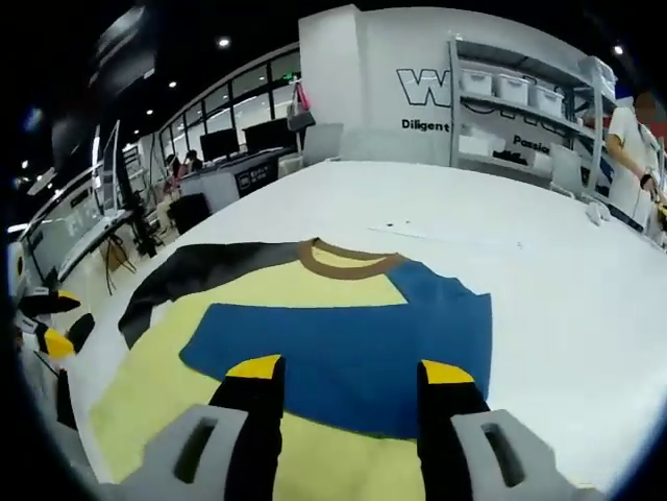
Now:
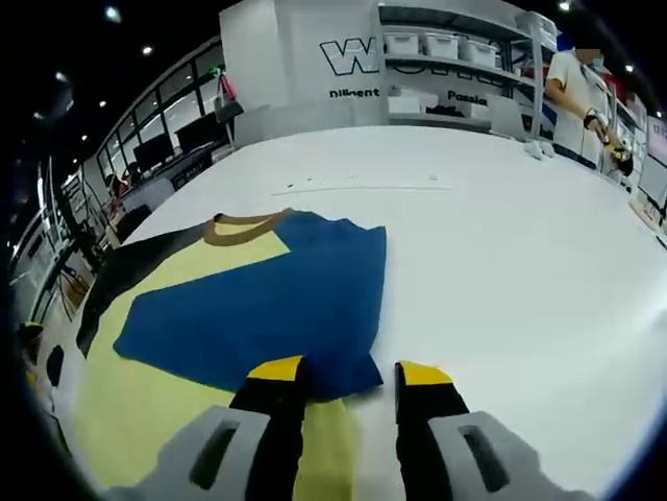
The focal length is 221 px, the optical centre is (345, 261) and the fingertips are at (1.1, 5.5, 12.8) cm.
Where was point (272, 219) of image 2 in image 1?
[383, 262]
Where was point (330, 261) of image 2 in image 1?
[448, 321]
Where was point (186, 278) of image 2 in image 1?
[278, 301]
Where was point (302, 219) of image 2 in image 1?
[414, 269]
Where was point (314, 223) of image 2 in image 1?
[426, 277]
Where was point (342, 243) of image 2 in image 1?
[455, 305]
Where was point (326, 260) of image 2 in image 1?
[444, 319]
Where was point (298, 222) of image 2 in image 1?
[411, 272]
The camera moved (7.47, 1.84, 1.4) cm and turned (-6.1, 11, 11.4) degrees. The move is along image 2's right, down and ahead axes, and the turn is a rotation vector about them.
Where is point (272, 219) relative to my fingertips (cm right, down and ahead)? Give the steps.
Match in image 1: (383, 262)
Lens distortion: too large to triangulate
Depth ≈ 25.3 cm
Right of the camera ≈ -8.8 cm
Down from the camera ≈ -5.0 cm
Offset = (right, down, depth) - fingertips = (-8.8, -5.0, 25.3) - (1.1, 5.5, 12.8) = (-9.9, -10.5, 12.5) cm
Would the fingertips close on that exact spot? no
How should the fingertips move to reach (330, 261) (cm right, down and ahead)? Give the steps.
Match in image 1: (448, 321)
Lens distortion: too large to triangulate
Depth ≈ 18.5 cm
Right of the camera = (x - centre x) × depth / focal length = (330 - 345) × 18.5 / 221 = -1.3 cm
Down from the camera = (y - centre y) × depth / focal length = (261 - 261) × 18.5 / 221 = 0.0 cm
Offset = (right, down, depth) - fingertips = (-1.3, 0.0, 18.5) - (1.1, 5.5, 12.8) = (-2.4, -5.5, 5.7) cm
Would the fingertips close on that exact spot? no
